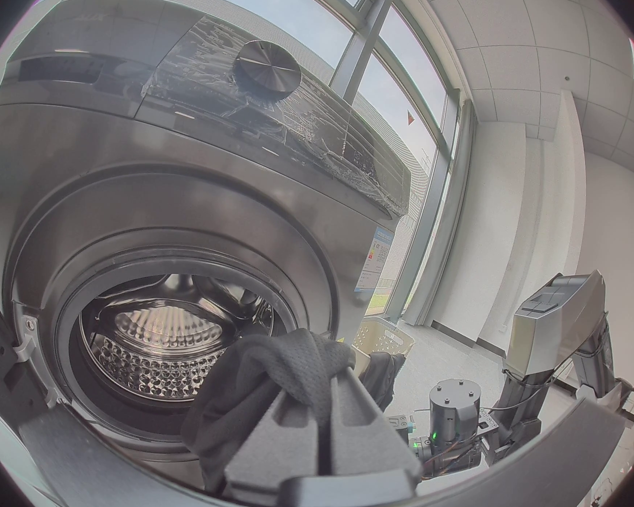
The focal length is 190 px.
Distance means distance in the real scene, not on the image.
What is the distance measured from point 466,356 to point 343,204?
2102 millimetres

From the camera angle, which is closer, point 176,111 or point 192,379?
point 176,111

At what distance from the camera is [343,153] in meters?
0.189

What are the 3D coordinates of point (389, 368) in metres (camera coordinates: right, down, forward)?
(0.237, 0.378, 0.534)

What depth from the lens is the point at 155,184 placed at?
11.1 cm

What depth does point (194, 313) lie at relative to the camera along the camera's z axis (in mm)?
426

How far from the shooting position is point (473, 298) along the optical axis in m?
1.648

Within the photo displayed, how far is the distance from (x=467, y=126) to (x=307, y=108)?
2.569 meters

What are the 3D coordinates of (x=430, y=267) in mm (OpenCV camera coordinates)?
(1176, 144, 1767)

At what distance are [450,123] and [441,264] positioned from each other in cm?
157.7

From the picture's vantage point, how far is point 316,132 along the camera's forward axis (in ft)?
0.533

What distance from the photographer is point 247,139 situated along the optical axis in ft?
0.441

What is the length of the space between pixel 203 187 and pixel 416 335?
81.55 inches

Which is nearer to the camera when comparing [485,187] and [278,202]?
[278,202]

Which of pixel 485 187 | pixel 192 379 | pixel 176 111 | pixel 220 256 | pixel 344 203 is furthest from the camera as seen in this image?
pixel 485 187

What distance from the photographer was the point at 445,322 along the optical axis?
182.7cm

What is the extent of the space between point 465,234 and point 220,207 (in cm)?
235.0

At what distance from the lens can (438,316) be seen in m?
1.896

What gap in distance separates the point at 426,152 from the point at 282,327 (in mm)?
1994

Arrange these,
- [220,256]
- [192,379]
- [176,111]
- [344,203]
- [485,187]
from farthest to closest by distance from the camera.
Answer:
[485,187]
[192,379]
[344,203]
[220,256]
[176,111]

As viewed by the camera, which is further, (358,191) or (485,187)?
(485,187)

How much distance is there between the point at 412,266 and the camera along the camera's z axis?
1.786 metres

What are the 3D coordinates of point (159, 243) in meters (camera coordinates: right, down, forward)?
(-0.127, -0.009, 0.125)
